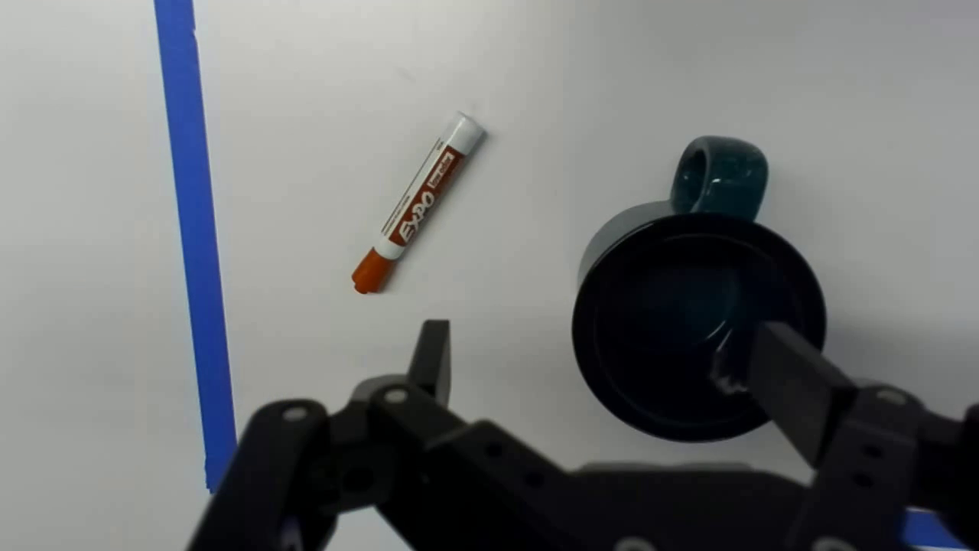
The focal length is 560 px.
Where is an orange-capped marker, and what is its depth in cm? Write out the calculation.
Position in the image: (420, 202)
Edges: (357, 291), (473, 120)
Apparent size = sqrt((473 - 357)**2 + (291 - 120)**2) = 207 px
Actual size ~ 12.2 cm
Distance from the camera = focal length * actual size / apparent size = 560 * 12.2 / 207 = 33.0 cm
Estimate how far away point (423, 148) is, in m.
0.320
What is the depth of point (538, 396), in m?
0.349
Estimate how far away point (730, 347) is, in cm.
28.7
